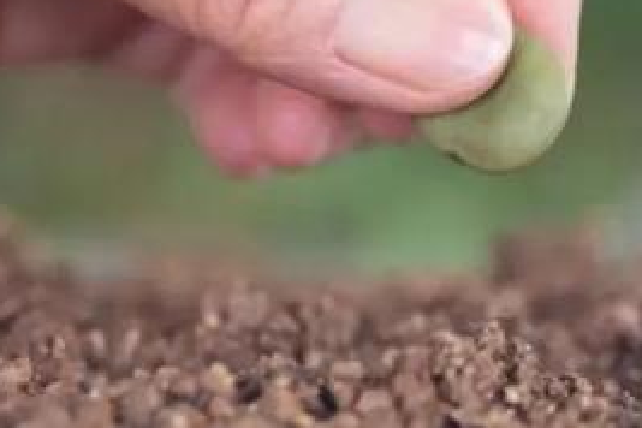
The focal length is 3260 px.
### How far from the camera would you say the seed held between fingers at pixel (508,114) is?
32.4 centimeters

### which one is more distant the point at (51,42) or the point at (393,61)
the point at (51,42)

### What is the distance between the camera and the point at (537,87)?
32.5 centimeters

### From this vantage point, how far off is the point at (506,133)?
32.4 centimeters

